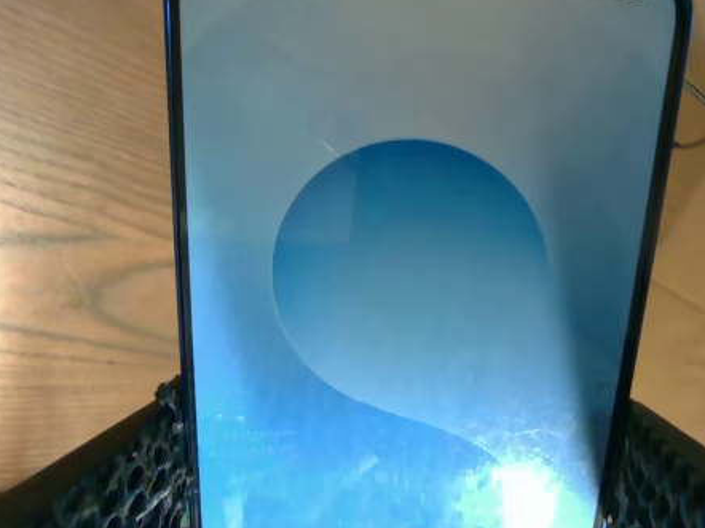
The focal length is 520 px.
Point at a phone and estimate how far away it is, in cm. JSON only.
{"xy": [423, 101], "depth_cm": 7.1}
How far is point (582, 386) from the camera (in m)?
0.082
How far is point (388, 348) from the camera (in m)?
0.080
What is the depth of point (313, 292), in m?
0.079
